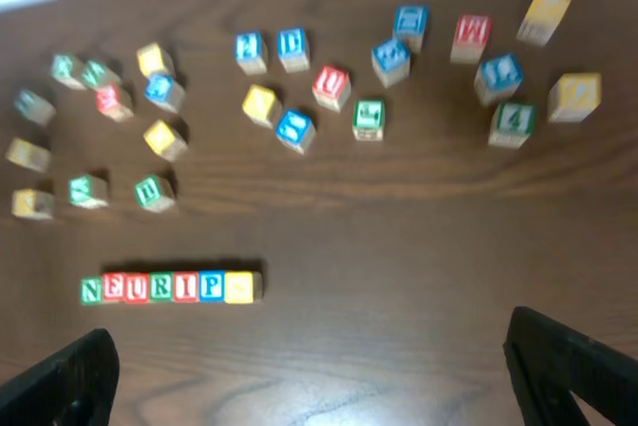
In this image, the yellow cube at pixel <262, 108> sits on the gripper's left.
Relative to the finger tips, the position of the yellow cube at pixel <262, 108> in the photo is higher.
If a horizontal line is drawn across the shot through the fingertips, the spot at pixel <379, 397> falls below it.
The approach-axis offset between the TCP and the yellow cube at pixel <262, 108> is 35.6 cm.
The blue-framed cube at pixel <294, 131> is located 33.1 cm from the end effector's fingertips.
